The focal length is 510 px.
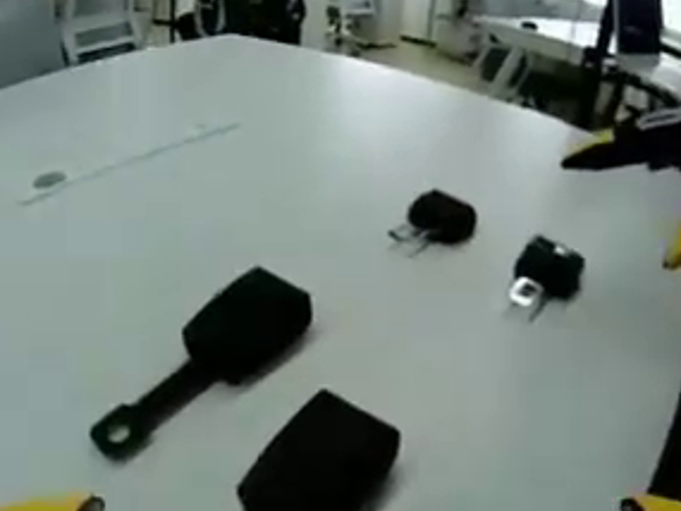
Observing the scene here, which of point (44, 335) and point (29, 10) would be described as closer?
point (44, 335)

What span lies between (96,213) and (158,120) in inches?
9.81

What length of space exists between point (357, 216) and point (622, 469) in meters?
0.304

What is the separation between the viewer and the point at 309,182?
1.651ft

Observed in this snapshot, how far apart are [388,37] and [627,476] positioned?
4652mm

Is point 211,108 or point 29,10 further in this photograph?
point 29,10

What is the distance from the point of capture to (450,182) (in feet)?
1.714

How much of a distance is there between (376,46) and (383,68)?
376.3 centimetres

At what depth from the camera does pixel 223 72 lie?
846mm

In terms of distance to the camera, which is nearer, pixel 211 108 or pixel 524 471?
pixel 524 471

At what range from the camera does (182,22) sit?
9.527 feet

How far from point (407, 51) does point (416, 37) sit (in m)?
0.402

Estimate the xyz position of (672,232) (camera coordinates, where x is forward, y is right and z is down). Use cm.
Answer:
(47.4, 36.7, -2.5)

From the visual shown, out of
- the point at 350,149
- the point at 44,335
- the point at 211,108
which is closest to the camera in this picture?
the point at 44,335

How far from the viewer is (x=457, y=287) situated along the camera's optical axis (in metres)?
0.377

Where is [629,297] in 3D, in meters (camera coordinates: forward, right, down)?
(0.375, 0.243, 0.035)

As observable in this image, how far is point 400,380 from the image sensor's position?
29.8 cm

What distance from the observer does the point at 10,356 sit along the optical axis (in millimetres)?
286

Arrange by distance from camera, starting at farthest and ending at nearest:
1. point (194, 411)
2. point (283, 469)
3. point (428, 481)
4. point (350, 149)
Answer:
point (350, 149)
point (194, 411)
point (428, 481)
point (283, 469)

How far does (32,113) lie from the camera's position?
67.8 cm

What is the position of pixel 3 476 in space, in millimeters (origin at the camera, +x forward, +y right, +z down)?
(215, -188, 122)

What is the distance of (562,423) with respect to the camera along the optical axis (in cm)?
27.1
